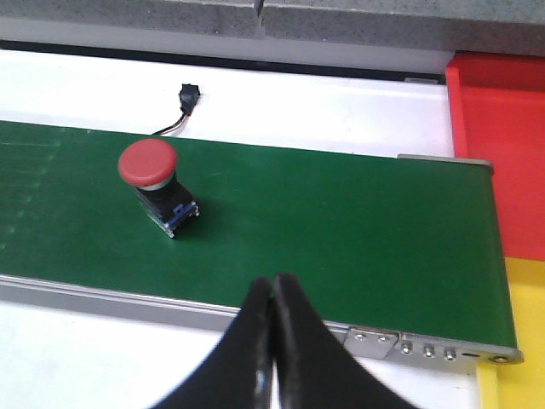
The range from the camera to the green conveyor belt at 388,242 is 0.319m.
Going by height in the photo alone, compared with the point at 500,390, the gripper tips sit higher.
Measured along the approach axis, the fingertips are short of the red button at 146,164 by 0.152m.
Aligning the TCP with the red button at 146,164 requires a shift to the left.
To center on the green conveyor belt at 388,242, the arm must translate right.
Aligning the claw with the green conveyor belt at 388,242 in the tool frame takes 0.086m to the right and 0.075m down.
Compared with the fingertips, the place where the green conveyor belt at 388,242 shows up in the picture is higher.
